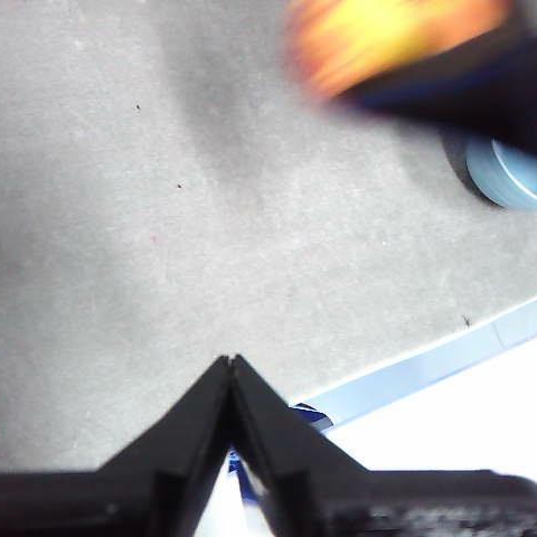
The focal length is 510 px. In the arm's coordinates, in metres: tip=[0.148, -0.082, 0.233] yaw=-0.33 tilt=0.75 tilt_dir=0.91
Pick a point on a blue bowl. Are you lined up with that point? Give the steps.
Blue bowl: pixel (514, 178)
Going straight down, the gripper lands at: (127, 429)
Error right in the picture ≈ 0.310 m
Error up in the picture ≈ 0.209 m
Picture right, in the arm's axes = (cos(yaw), sin(yaw)) = (cos(-0.33), sin(-0.33)) = (0.946, -0.324)
Picture up, in the arm's axes = (-sin(yaw), cos(yaw)) = (0.324, 0.946)
Move = error right * picture right + error up * picture up = 0.310 * (0.946, -0.324) + 0.209 * (0.324, 0.946) = (0.361, 0.097) m
Target = tip + move = (0.148, -0.082) + (0.361, 0.097) = (0.509, 0.015) m
Length of the move = sqrt(0.361^2 + 0.097^2) = 0.374 m
Lined up (within 0.02 m)? 0.374 >= 0.02, so no
